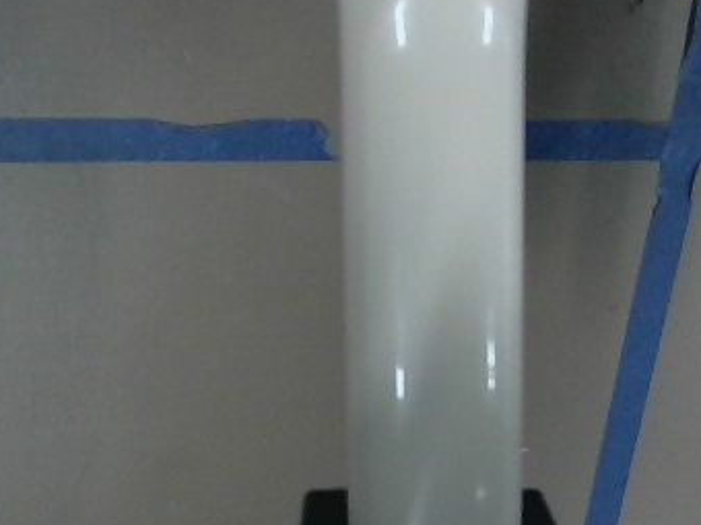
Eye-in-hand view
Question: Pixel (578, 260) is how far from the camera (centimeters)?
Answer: 23.2

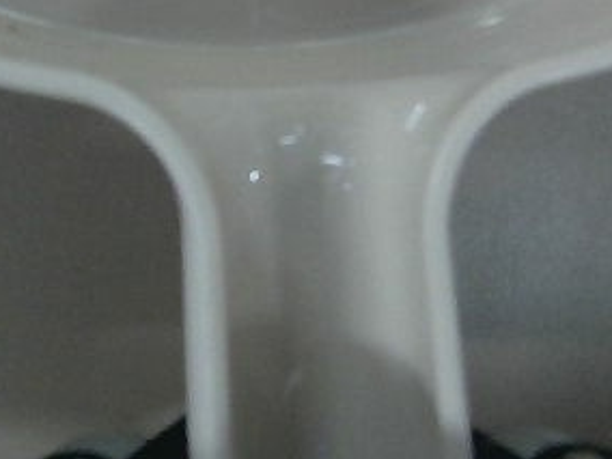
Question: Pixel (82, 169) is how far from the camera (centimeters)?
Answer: 18.7

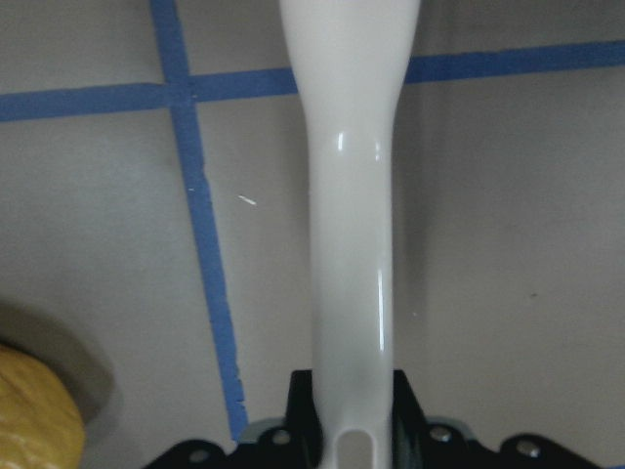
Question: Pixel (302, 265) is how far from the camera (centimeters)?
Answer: 20.0

